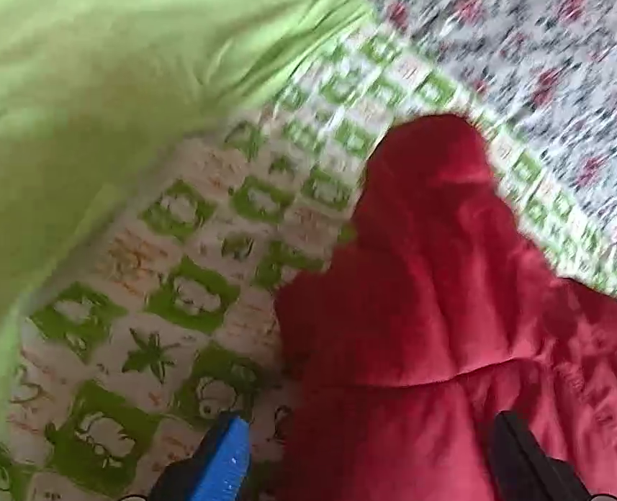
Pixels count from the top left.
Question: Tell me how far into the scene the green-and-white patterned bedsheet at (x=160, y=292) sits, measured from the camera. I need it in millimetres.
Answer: The range from the camera to the green-and-white patterned bedsheet at (x=160, y=292) is 207 mm.

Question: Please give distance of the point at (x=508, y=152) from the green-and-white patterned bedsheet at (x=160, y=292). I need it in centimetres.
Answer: Straight-line distance, the point at (x=508, y=152) to the green-and-white patterned bedsheet at (x=160, y=292): 46.4 cm.

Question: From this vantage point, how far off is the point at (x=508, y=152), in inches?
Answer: The estimated depth of the point at (x=508, y=152) from the camera is 20.1 in.

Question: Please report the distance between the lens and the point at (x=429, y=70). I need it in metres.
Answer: The range from the camera to the point at (x=429, y=70) is 0.482 m.

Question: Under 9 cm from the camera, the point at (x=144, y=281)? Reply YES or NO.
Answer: NO

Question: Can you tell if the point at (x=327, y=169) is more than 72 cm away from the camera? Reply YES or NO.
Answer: NO

